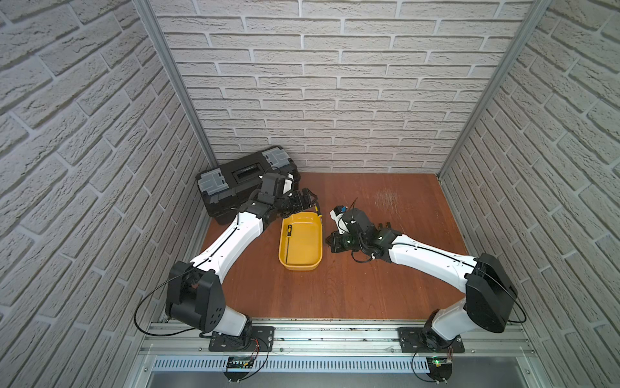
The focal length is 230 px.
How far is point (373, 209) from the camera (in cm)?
109.8
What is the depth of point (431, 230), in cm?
102.5
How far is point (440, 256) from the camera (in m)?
0.508
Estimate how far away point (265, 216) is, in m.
0.592
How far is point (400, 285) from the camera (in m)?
0.876
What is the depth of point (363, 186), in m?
1.191
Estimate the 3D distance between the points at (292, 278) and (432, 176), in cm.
89.3
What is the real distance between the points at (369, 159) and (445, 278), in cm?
80.0
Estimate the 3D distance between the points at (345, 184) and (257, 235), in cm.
69.2
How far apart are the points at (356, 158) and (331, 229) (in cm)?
40.5
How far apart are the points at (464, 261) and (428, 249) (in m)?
0.073
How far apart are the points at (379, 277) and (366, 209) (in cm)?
32.6
